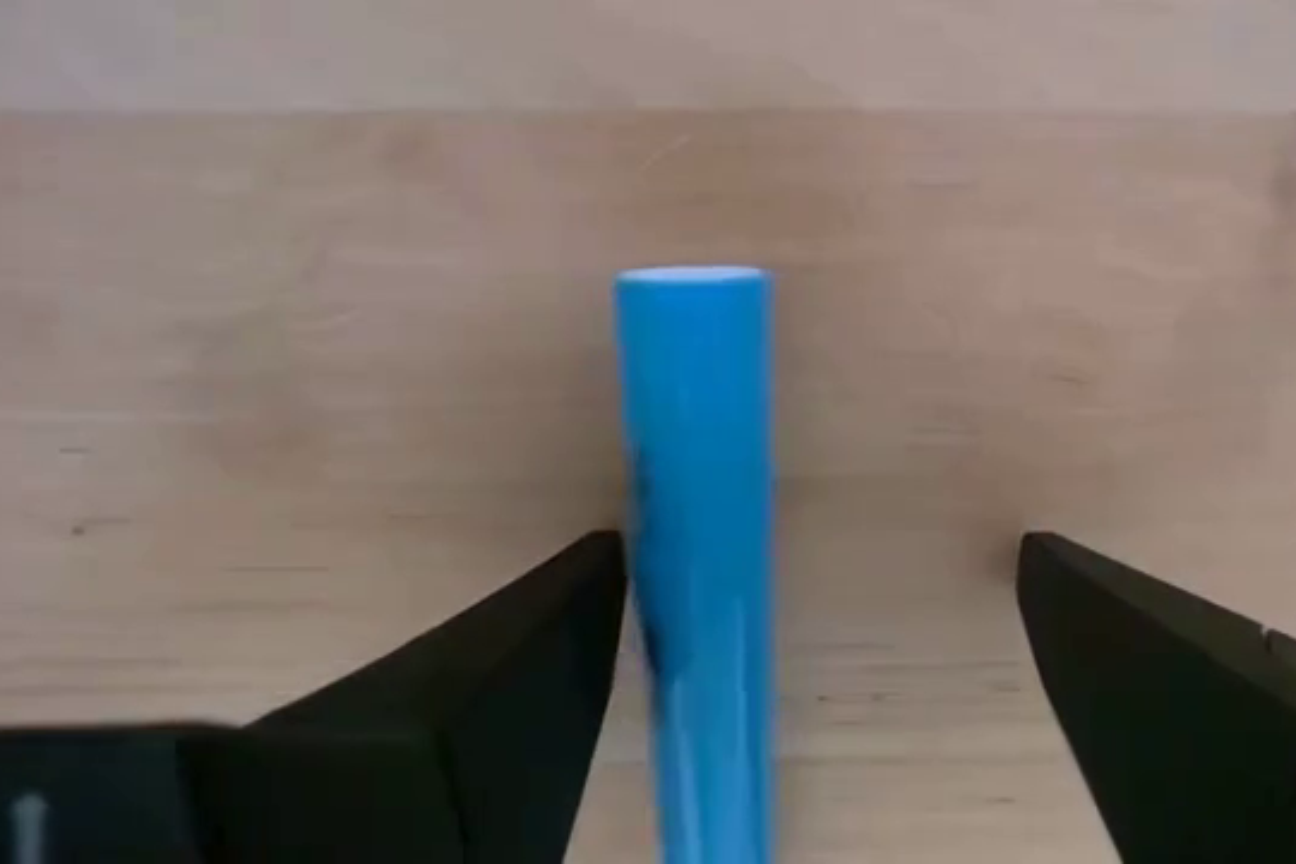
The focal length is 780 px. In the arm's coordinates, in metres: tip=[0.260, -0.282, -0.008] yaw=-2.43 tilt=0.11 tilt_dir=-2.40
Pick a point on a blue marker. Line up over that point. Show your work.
Blue marker: at (694, 529)
Spot straight below the gripper: (818, 545)
Gap right in the image ≈ -0.019 m
Gap up in the image ≈ 0.012 m
Image right, in the arm's axes = (cos(yaw), sin(yaw)) = (cos(-2.43), sin(-2.43)) = (-0.757, -0.653)
Image up, in the arm's axes = (-sin(yaw), cos(yaw)) = (0.653, -0.757)
Move = gap right · image right + gap up · image up = -0.019 · (-0.757, -0.653) + 0.012 · (0.653, -0.757) = (0.022, 0.003) m
Target = tip + move = (0.260, -0.282) + (0.022, 0.003) = (0.282, -0.279) m
Length of the move = √(0.022² + 0.003²) = 0.022 m
Lined up before the move (within 0.02 m)? 0.022 ≥ 0.02, so no
